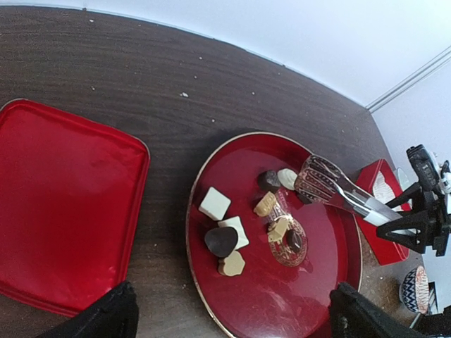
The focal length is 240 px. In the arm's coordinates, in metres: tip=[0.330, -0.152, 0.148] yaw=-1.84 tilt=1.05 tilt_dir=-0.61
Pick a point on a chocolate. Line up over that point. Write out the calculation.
Chocolate: pixel (221, 239)
Going straight down, the gripper lands at: (159, 296)
Offset right in the image ≈ 0.052 m
Offset up in the image ≈ 0.061 m
Image right, in the arm's axes = (cos(yaw), sin(yaw)) = (cos(-1.84), sin(-1.84)) = (-0.266, -0.964)
Image up, in the arm's axes = (-sin(yaw), cos(yaw)) = (0.964, -0.266)
Move = offset right × image right + offset up × image up = 0.052 × (-0.266, -0.964) + 0.061 × (0.964, -0.266) = (0.045, -0.066) m
Target = tip + move = (0.330, -0.152) + (0.045, -0.066) = (0.375, -0.218) m
Distance to move = √(0.045² + (-0.066)²) = 0.080 m
Already lined up (within 0.02 m)? 0.080 ≥ 0.02, so no
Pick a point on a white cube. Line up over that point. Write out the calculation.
White cube: pixel (215, 204)
Going straight down, the gripper lands at: (159, 296)
Offset right in the image ≈ 0.043 m
Offset up in the image ≈ 0.098 m
Image right, in the arm's axes = (cos(yaw), sin(yaw)) = (cos(-1.84), sin(-1.84)) = (-0.266, -0.964)
Image up, in the arm's axes = (-sin(yaw), cos(yaw)) = (0.964, -0.266)
Move = offset right × image right + offset up × image up = 0.043 × (-0.266, -0.964) + 0.098 × (0.964, -0.266) = (0.083, -0.068) m
Target = tip + move = (0.330, -0.152) + (0.083, -0.068) = (0.413, -0.220) m
Distance to move = √(0.083² + (-0.068)²) = 0.107 m
Already lined up (within 0.02 m)? 0.107 ≥ 0.02, so no
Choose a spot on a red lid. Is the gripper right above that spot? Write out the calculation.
Red lid: pixel (74, 172)
Going straight down, the gripper lands at: (159, 296)
Offset right in the image ≈ -0.105 m
Offset up in the image ≈ 0.100 m
Image right, in the arm's axes = (cos(yaw), sin(yaw)) = (cos(-1.84), sin(-1.84)) = (-0.266, -0.964)
Image up, in the arm's axes = (-sin(yaw), cos(yaw)) = (0.964, -0.266)
Move = offset right × image right + offset up × image up = -0.105 × (-0.266, -0.964) + 0.100 × (0.964, -0.266) = (0.124, 0.075) m
Target = tip + move = (0.330, -0.152) + (0.124, 0.075) = (0.454, -0.077) m
Distance to move = √(0.124² + 0.075²) = 0.145 m
Lined up (within 0.02 m)? 0.145 ≥ 0.02, so no
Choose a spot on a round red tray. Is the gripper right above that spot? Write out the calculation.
Round red tray: pixel (276, 299)
Going straight down, the gripper lands at: (159, 296)
Offset right in the image ≈ 0.139 m
Offset up in the image ≈ 0.001 m
Image right, in the arm's axes = (cos(yaw), sin(yaw)) = (cos(-1.84), sin(-1.84)) = (-0.266, -0.964)
Image up, in the arm's axes = (-sin(yaw), cos(yaw)) = (0.964, -0.266)
Move = offset right × image right + offset up × image up = 0.139 × (-0.266, -0.964) + 0.001 × (0.964, -0.266) = (-0.036, -0.134) m
Target = tip + move = (0.330, -0.152) + (-0.036, -0.134) = (0.294, -0.286) m
Distance to move = √((-0.036)² + (-0.134)²) = 0.139 m
Lined up (within 0.02 m)? 0.139 ≥ 0.02, so no
